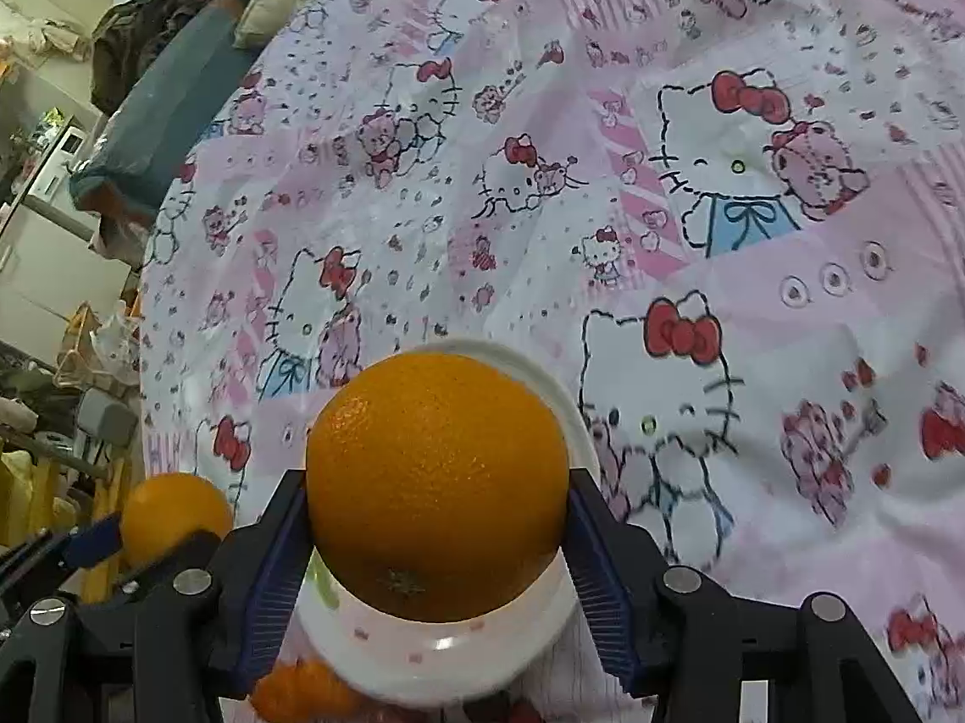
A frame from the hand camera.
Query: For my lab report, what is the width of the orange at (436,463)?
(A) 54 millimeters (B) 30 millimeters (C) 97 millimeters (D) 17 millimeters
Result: A
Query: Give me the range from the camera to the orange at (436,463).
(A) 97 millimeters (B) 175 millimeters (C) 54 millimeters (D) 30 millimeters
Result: A
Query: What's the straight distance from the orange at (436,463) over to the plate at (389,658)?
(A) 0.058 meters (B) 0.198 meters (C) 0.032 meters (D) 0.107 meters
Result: B
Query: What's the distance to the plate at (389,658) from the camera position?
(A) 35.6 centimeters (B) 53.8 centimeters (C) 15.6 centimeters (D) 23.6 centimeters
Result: D
